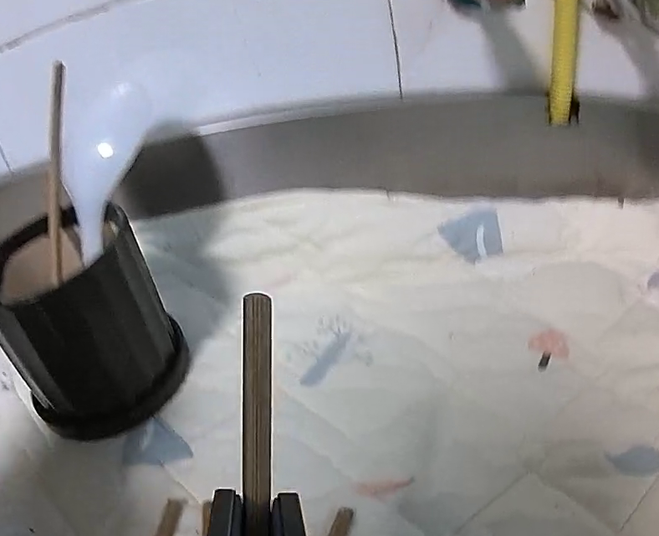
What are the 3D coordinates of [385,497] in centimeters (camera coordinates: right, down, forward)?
(3.0, 11.0, 23.3)

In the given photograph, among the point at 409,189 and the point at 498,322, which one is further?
the point at 409,189

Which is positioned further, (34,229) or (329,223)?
(329,223)

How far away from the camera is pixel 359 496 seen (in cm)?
23.5

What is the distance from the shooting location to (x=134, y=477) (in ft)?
0.833

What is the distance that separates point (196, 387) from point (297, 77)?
0.231 metres

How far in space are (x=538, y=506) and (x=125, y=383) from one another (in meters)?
0.236

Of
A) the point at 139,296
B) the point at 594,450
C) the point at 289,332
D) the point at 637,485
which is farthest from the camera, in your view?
the point at 289,332

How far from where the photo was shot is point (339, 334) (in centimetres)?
32.7

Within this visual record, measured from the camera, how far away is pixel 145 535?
0.733ft

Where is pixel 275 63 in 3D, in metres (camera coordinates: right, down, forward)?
(-0.034, -0.151, 0.354)

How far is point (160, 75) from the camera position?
35.4 cm

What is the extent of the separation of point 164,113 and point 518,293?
288mm

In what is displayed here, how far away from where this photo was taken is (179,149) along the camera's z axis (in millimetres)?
365

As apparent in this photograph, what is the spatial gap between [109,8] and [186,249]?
201 millimetres

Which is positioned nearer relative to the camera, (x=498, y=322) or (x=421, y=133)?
(x=498, y=322)

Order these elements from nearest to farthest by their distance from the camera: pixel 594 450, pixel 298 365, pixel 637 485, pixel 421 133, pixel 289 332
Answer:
1. pixel 637 485
2. pixel 594 450
3. pixel 298 365
4. pixel 289 332
5. pixel 421 133

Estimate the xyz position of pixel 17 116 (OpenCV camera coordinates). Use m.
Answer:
(-0.249, -0.139, 0.359)

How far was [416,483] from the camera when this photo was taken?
23.7 centimetres

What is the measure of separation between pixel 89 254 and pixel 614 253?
1.207 ft

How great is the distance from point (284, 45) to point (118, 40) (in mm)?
121

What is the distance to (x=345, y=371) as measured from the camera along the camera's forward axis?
0.990 ft

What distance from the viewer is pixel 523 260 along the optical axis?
355 mm
